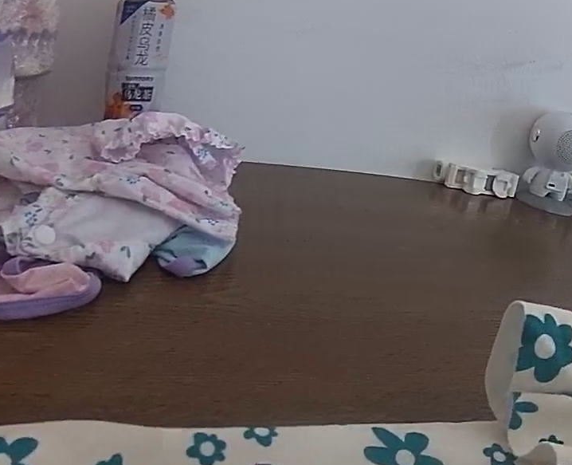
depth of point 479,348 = 33.8 cm
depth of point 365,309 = 37.0 cm
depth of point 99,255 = 35.0 cm
